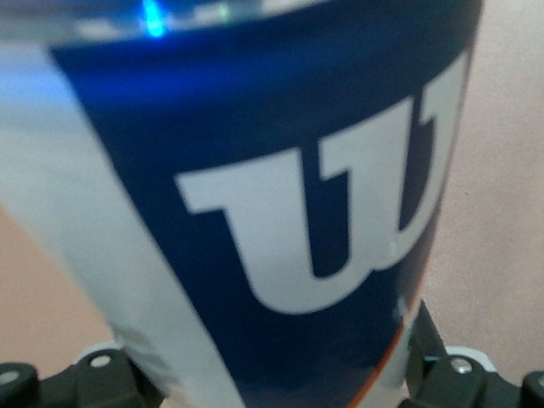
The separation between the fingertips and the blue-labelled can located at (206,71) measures 5in.
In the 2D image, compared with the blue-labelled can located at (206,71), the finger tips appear lower.
